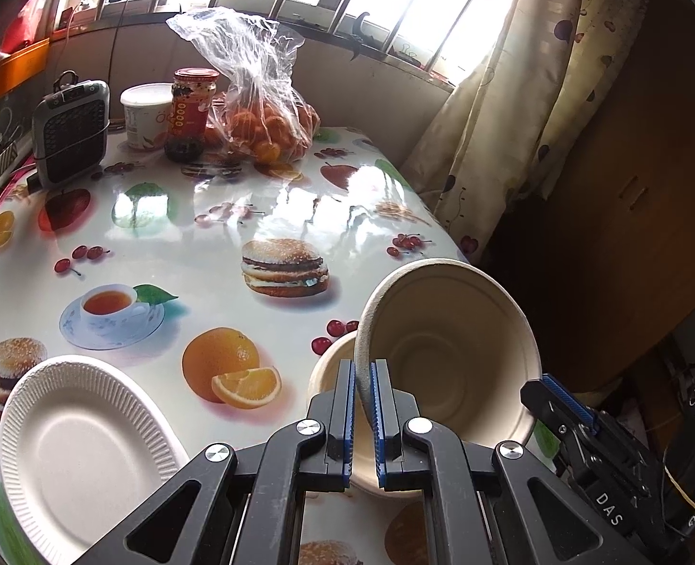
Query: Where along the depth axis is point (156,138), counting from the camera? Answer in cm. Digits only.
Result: 34.4
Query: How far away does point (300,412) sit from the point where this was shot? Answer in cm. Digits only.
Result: 21.4
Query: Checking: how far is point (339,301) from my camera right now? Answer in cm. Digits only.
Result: 30.3
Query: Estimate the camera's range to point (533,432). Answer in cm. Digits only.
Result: 27.2
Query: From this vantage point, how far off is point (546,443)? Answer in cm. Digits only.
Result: 26.7
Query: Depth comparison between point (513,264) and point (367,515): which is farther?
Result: point (513,264)
